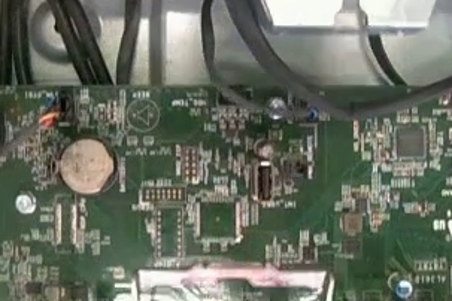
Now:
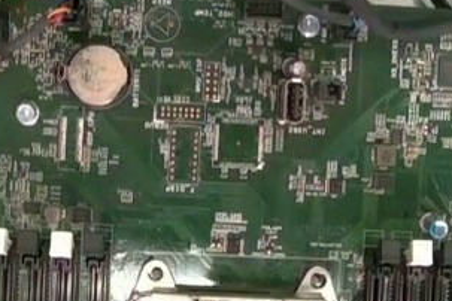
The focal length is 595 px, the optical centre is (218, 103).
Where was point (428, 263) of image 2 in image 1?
out of view
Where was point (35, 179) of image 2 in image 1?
[35, 262]
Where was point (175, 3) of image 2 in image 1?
[153, 96]
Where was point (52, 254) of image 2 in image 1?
out of view
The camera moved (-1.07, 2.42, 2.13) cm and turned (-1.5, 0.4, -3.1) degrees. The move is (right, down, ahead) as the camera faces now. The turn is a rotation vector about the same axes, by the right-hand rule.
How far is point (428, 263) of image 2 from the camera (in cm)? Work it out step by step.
In image 1: out of view, so can't triangulate
Depth by eye ≈ 18.8 cm
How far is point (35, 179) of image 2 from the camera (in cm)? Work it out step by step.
In image 1: (35, 262)
Lens distortion: small
With the camera's turn undone = (35, 262) rotated by (1.5, -0.4, 3.1) degrees = (24, 236)
Parallax in y = 236 − 179 = 57 px
Pixels from centre = 236 − 103 = 133 px
Depth = (focal length × move down − pixels from centre × move ahead) / parallax = (595 × 2.42 − 133 × 2.13) / 57 = (1439.9 − 283.29) / 57 = 1156.61 / 57 = 20.3 cm
